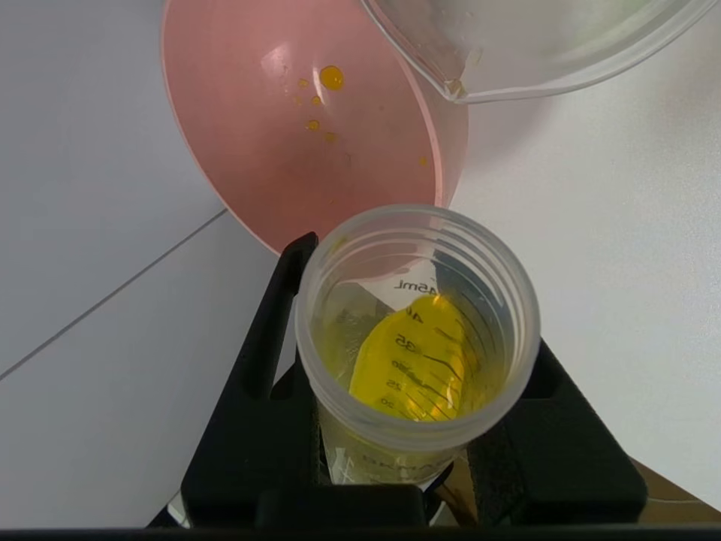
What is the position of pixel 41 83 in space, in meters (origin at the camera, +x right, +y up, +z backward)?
(-0.163, 0.096, -0.238)

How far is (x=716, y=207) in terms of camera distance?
0.20 meters

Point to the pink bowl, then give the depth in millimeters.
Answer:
(316, 142), 275 millimeters

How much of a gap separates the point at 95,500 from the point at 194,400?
0.14 metres

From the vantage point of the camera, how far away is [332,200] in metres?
0.27

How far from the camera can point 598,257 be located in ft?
0.81

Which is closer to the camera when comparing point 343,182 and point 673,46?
point 673,46

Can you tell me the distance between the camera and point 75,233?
0.988 ft

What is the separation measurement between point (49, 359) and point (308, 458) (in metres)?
0.34

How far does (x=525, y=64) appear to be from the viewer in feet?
0.36

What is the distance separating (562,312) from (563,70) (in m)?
0.21

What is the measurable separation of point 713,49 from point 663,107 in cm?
2.4

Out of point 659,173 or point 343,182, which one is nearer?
point 659,173

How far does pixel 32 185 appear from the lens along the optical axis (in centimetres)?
26.1

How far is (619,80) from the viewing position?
0.20 m

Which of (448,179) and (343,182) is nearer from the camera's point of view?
(448,179)

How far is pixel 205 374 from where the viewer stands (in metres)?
0.55

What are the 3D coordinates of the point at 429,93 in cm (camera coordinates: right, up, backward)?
(2.2, 5.6, -15.4)
